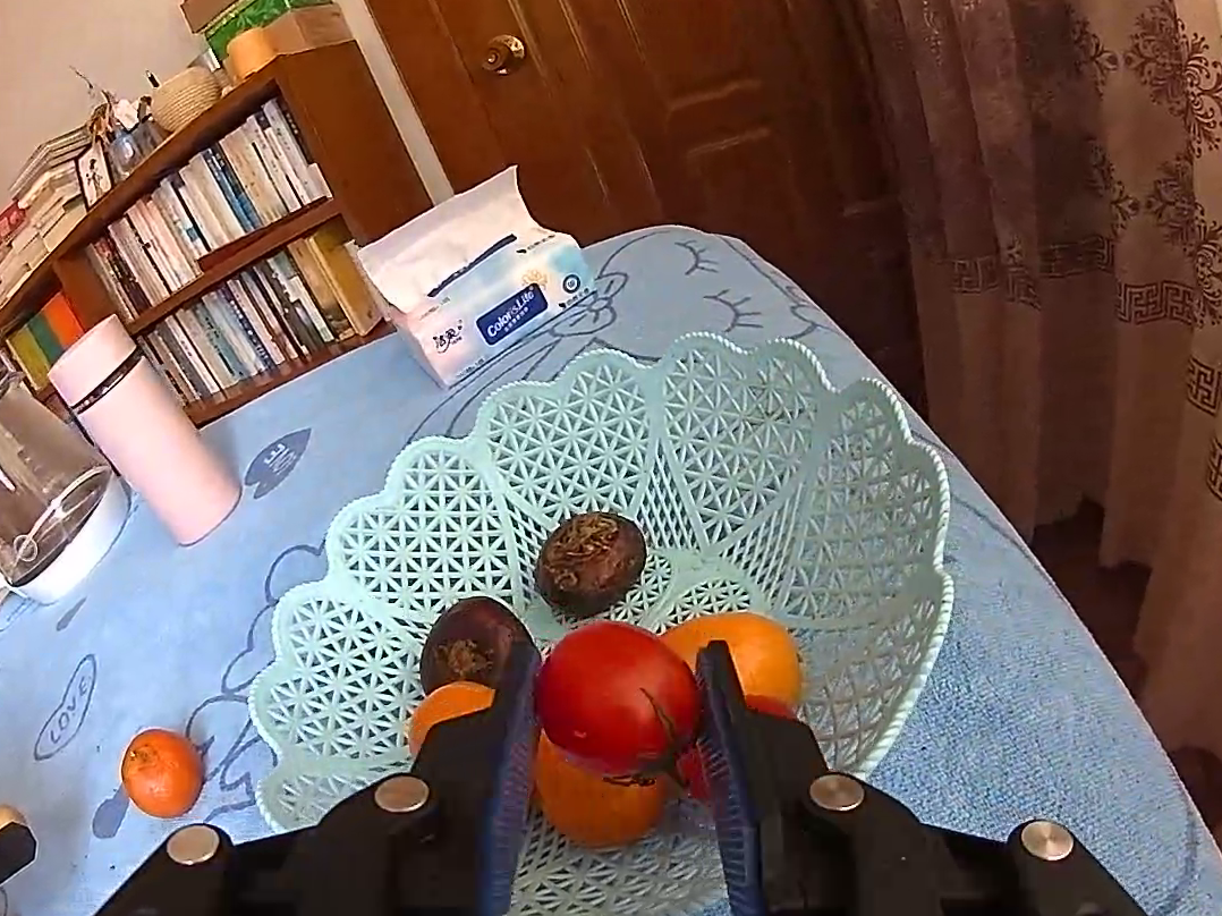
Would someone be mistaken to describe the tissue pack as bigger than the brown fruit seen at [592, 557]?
no

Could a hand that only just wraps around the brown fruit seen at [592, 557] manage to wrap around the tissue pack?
no

